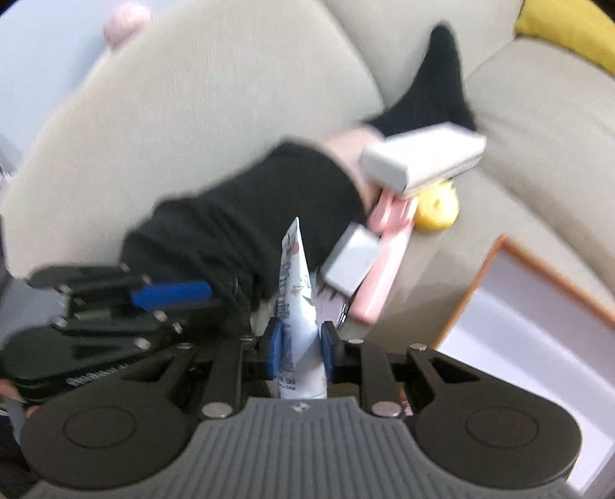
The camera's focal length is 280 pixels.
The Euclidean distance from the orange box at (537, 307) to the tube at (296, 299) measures 0.183 meters.
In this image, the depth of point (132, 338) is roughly 0.124 meters.
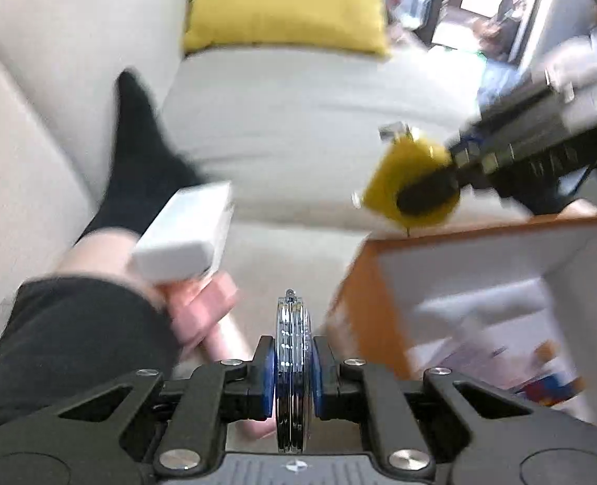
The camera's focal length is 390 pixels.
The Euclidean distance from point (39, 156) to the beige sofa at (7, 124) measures 0.042 meters.
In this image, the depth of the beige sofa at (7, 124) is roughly 0.227 meters.
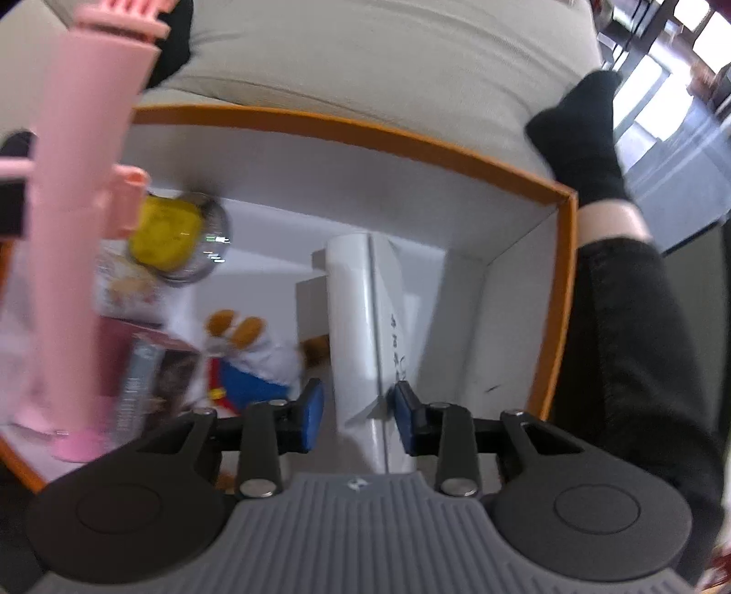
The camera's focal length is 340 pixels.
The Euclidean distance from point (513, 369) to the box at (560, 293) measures 0.044 meters.
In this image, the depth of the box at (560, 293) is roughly 0.125 meters.
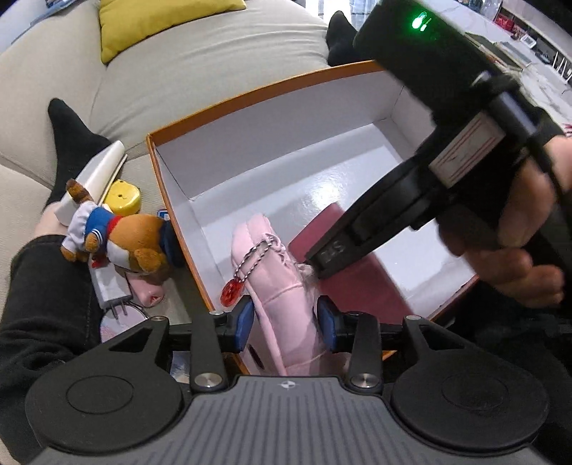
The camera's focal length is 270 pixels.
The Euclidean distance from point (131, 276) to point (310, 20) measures 0.663 meters.
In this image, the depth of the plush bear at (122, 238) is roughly 0.190 meters.
